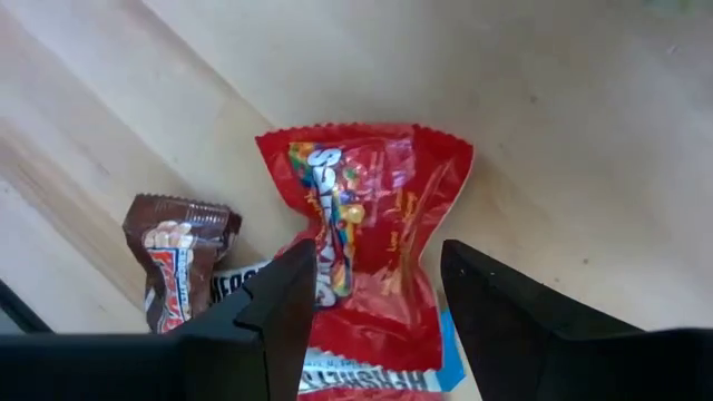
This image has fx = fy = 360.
Q: Is the crinkled shiny red wrapper at (364, 233) further than 20 millimeters from the axis the gripper points along? Answer yes or no.
A: No.
Q: State whether the brown bar at (176, 257) appears to the left or right of the gripper in the photo.
A: left
